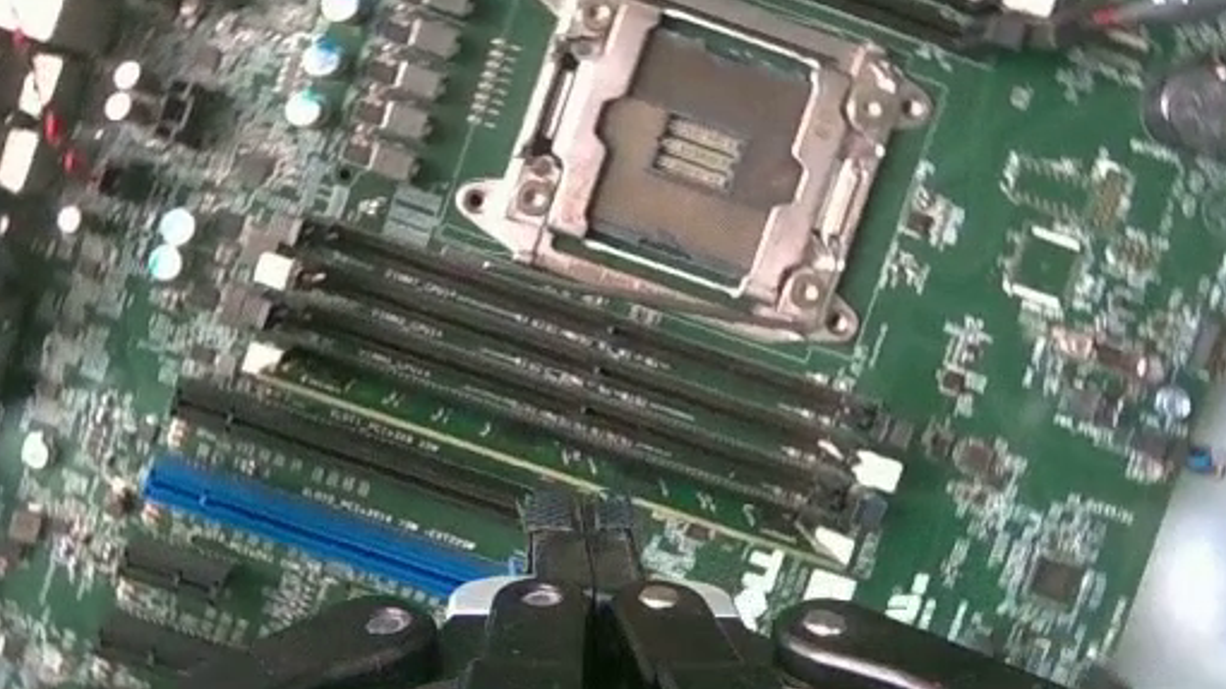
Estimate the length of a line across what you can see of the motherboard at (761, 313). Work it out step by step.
Actual span ~ 29.4 cm
Edge pixels: (50, 190), (1209, 391)
Span in the image = sqrt((1209 - 50)**2 + (391 - 190)**2) = 1176 px
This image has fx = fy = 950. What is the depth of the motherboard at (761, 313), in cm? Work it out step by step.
Distance from the camera = focal length * actual span / span in the image = 950 * 29.4 / 1176 = 23.8 cm
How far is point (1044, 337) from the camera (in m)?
0.236
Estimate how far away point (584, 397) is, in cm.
22.9
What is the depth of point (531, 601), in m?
0.105
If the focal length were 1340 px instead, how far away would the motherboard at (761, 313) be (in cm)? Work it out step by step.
Distance from the camera = focal length * actual span / span in the image = 1340 * 29.4 / 1176 = 33.5 cm
